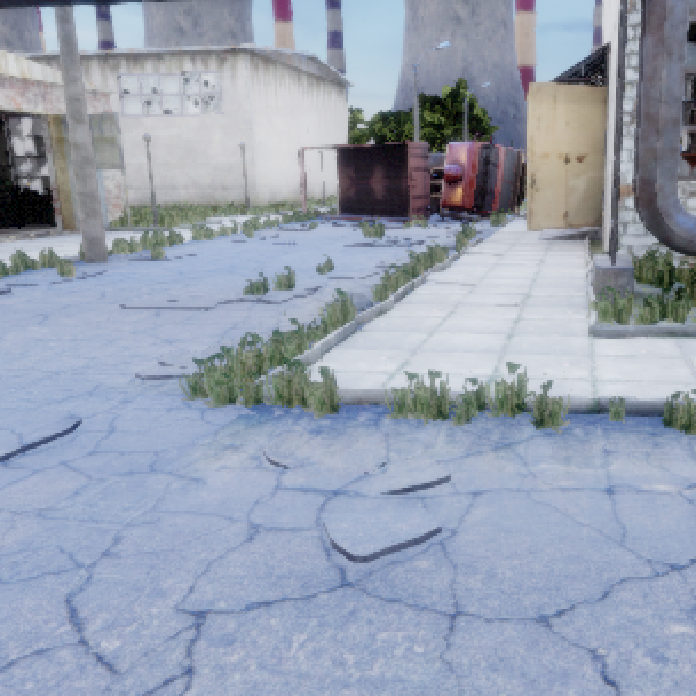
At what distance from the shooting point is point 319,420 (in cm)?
620

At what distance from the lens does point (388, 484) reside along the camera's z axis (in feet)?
15.6

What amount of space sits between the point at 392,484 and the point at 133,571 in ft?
5.24

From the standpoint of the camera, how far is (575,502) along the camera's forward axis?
435 centimetres

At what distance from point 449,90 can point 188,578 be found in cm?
8057

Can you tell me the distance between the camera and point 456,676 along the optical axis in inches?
115

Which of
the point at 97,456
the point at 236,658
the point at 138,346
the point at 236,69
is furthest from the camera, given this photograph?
the point at 236,69

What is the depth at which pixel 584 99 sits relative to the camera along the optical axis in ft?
64.1

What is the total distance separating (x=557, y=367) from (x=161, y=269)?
11411 mm

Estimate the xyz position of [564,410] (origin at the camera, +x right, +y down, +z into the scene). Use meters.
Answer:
(1.85, 0.54, 5.97)

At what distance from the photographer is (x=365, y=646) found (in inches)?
125

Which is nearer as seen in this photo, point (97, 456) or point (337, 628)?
point (337, 628)

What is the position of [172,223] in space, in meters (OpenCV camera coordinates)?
(-6.50, -4.79, 29.89)

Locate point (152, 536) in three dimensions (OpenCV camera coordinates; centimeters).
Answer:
(-107, 107, 436)

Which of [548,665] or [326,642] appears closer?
[548,665]

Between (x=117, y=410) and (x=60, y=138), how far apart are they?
22.7 m

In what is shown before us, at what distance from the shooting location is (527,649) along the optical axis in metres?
3.04

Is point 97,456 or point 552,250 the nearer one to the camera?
point 97,456

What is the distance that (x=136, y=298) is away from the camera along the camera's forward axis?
42.3 ft

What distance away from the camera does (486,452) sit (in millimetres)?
5255

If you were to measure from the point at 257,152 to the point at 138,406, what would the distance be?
34414 millimetres

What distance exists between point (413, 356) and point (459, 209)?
24376 mm

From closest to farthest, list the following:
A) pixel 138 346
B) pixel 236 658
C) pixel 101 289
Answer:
1. pixel 236 658
2. pixel 138 346
3. pixel 101 289
